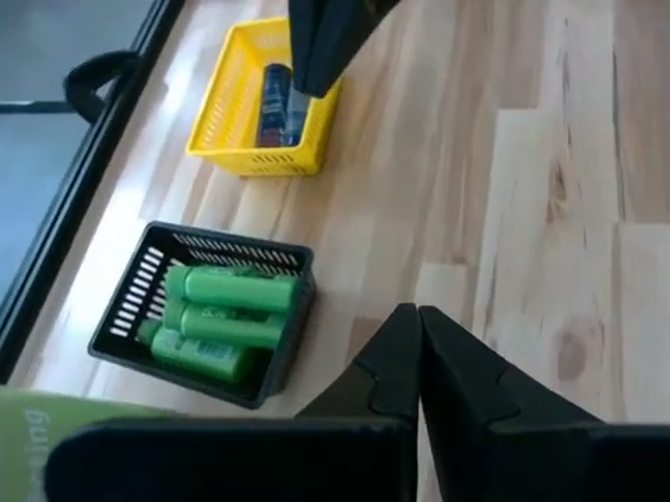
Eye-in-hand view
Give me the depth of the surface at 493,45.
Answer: 40.4 centimeters
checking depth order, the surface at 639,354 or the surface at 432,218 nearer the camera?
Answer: the surface at 639,354
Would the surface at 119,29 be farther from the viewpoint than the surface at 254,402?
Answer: yes
